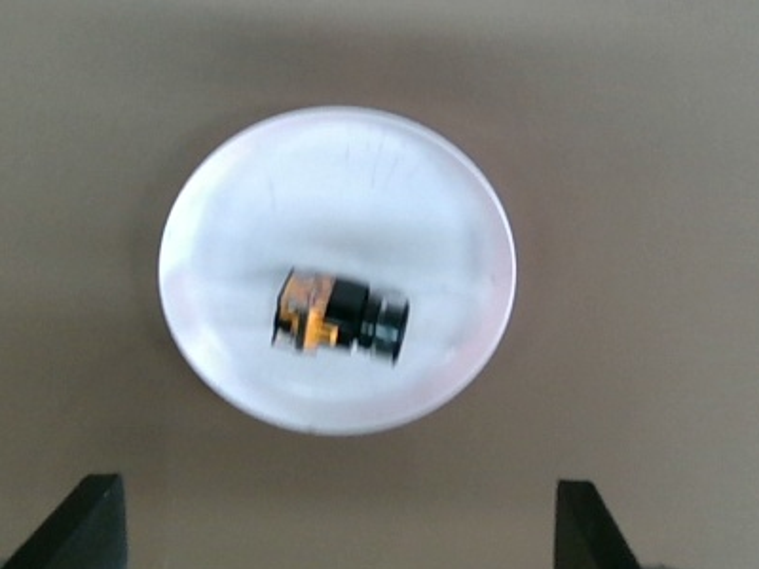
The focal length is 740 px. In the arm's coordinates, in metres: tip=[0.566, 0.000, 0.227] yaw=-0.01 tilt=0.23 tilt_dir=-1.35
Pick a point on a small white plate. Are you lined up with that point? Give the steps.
Small white plate: pixel (359, 194)
Spot straight below the gripper: (345, 197)
Offset right in the picture ≈ 0.008 m
Offset up in the picture ≈ 0.002 m
Picture right, in the arm's axes = (cos(yaw), sin(yaw)) = (cos(-0.01), sin(-0.01)) = (1.000, -0.010)
Picture up, in the arm's axes = (-sin(yaw), cos(yaw)) = (0.010, 1.000)
Move = offset right × picture right + offset up × picture up = 0.008 × (1.000, -0.010) + 0.002 × (0.010, 1.000) = (0.008, 0.002) m
Target = tip + move = (0.566, 0.000) + (0.008, 0.002) = (0.574, 0.002) m
Distance to move = √(0.008² + 0.002²) = 0.008 m
Lined up (within 0.02 m)? 0.008 < 0.02, so yes
